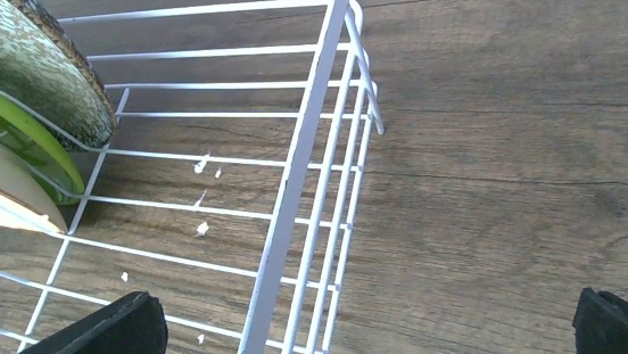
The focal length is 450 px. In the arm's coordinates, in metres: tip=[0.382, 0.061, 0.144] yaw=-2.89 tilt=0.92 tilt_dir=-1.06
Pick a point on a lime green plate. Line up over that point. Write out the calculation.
Lime green plate: at (24, 136)
Spot straight below the gripper: (456, 345)
Gap right in the image ≈ -0.224 m
Gap up in the image ≈ 0.108 m
Image right, in the arm's axes = (cos(yaw), sin(yaw)) = (cos(-2.89), sin(-2.89)) = (-0.969, -0.249)
Image up, in the arm's axes = (-sin(yaw), cos(yaw)) = (0.249, -0.969)
Move = gap right × image right + gap up × image up = -0.224 × (-0.969, -0.249) + 0.108 × (0.249, -0.969) = (0.244, -0.049) m
Target = tip + move = (0.382, 0.061) + (0.244, -0.049) = (0.626, 0.012) m
Distance to move = √(0.244² + (-0.049)²) = 0.249 m
Lined up already (within 0.02 m)? 0.249 ≥ 0.02, so no
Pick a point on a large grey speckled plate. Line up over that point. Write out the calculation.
Large grey speckled plate: at (47, 73)
Spot straight below the gripper: (456, 345)
Gap right in the image ≈ -0.210 m
Gap up in the image ≈ 0.143 m
Image right, in the arm's axes = (cos(yaw), sin(yaw)) = (cos(-2.89), sin(-2.89)) = (-0.969, -0.249)
Image up, in the arm's axes = (-sin(yaw), cos(yaw)) = (0.249, -0.969)
Move = gap right × image right + gap up × image up = -0.210 × (-0.969, -0.249) + 0.143 × (0.249, -0.969) = (0.239, -0.086) m
Target = tip + move = (0.382, 0.061) + (0.239, -0.086) = (0.621, -0.025) m
Distance to move = √(0.239² + (-0.086)²) = 0.254 m
Lined up already (within 0.02 m)? 0.254 ≥ 0.02, so no
